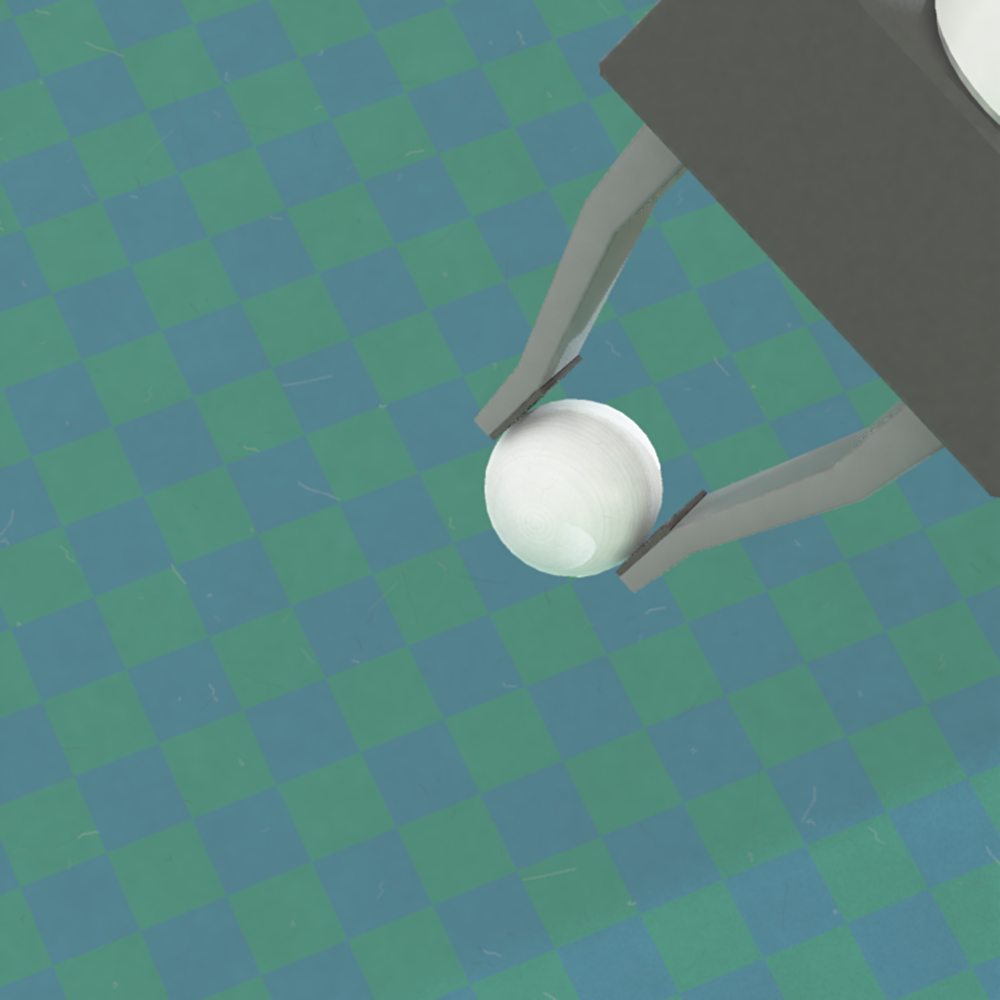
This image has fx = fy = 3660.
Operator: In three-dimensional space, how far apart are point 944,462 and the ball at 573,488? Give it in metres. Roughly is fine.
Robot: 1.2 m
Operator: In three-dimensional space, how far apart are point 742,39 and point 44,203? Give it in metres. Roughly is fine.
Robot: 1.4 m
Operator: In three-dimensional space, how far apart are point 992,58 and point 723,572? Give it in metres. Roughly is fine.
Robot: 1.3 m
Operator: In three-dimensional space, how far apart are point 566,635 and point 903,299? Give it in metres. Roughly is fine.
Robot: 1.2 m
